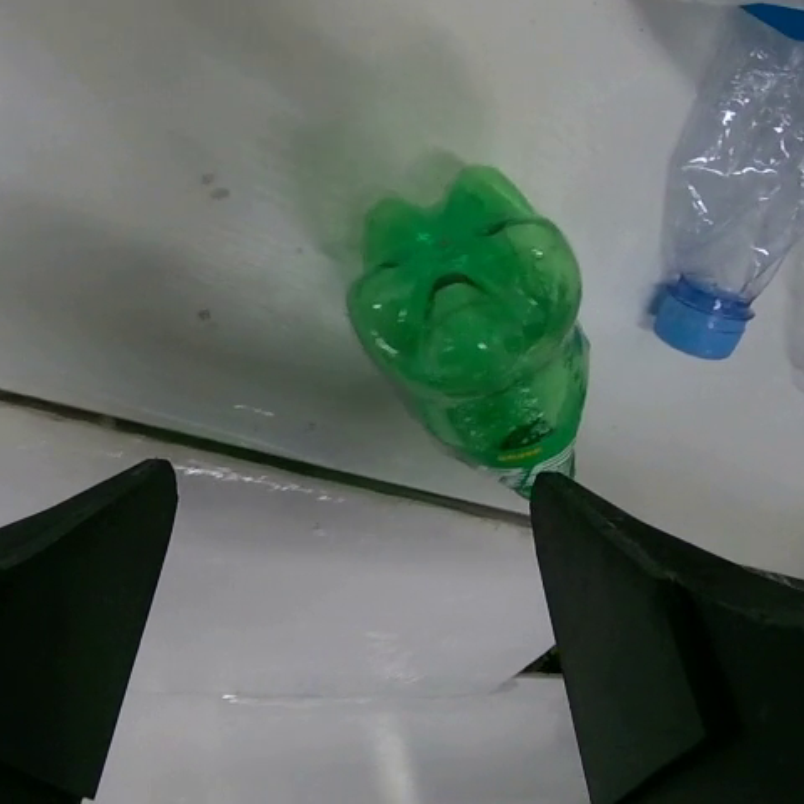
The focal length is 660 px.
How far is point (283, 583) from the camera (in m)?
0.292
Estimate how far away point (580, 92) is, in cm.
20.2
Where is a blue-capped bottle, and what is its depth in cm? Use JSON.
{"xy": [783, 124], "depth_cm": 23.7}
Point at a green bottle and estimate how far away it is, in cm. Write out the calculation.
Position in the image: (466, 293)
Opposite edges: (394, 378), (580, 285)
Span in pixels = √((580 - 394)² + (378 - 285)²) = 208 px
True span ≈ 5.4 cm
Depth = focal length · true span / span in pixels = 660 · 5.4 / 208 = 17.1 cm
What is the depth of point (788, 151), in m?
0.246
